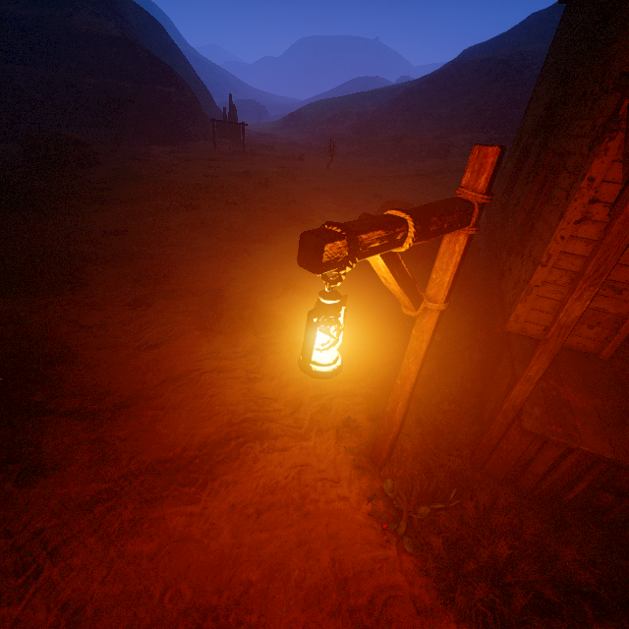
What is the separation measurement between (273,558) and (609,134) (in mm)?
5491

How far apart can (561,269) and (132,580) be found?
5.76 meters

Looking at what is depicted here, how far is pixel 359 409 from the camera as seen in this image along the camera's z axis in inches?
175

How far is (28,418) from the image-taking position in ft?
12.6

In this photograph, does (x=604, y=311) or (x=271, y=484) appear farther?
(x=604, y=311)

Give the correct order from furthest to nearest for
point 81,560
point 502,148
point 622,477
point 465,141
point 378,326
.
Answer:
point 465,141 → point 378,326 → point 622,477 → point 81,560 → point 502,148

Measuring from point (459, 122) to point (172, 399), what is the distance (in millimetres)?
36671

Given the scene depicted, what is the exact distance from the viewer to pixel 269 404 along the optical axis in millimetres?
4379

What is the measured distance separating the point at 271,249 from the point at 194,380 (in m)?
5.45

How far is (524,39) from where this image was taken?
37969 mm

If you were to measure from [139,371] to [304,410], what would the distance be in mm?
2535

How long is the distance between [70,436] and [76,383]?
3.04 ft

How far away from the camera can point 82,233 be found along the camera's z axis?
8766mm

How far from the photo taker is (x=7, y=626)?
2359 millimetres

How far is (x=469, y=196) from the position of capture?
2.06 m

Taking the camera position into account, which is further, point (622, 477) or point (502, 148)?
point (622, 477)

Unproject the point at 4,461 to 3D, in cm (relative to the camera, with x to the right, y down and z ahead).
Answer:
(-333, 158, 337)

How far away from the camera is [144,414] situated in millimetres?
4031

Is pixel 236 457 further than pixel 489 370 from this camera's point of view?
No

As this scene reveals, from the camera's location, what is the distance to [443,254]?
2.36 m

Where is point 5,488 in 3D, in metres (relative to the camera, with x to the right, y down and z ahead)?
(-3.09, 1.74, 3.14)

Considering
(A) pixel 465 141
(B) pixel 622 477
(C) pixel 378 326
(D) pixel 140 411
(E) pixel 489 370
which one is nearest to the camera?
(B) pixel 622 477

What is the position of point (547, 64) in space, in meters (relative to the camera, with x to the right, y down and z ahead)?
(7.05, -7.56, 9.50)
